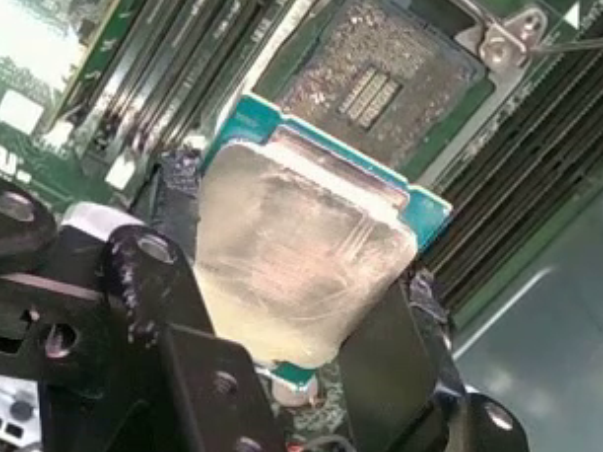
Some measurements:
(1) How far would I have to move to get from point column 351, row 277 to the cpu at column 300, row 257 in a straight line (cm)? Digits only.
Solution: 1.1
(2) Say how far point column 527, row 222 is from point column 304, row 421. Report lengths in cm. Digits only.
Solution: 12.5
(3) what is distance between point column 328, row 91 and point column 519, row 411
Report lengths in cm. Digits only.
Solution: 12.5
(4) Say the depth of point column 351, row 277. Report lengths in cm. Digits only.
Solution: 15.0
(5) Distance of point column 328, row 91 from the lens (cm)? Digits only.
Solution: 26.1
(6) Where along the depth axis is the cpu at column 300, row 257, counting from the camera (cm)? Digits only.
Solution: 14.7
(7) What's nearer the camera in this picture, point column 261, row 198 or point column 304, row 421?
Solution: point column 261, row 198
